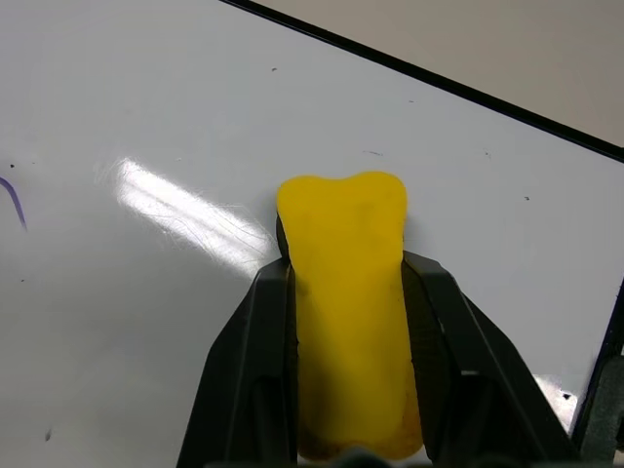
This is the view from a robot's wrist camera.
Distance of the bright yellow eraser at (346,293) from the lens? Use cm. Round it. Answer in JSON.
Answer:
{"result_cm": 9}
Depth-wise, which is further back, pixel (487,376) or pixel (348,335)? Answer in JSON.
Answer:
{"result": "pixel (348,335)"}
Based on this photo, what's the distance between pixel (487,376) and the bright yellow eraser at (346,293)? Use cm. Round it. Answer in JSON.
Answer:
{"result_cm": 4}
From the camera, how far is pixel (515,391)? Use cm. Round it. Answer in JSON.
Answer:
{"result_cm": 6}
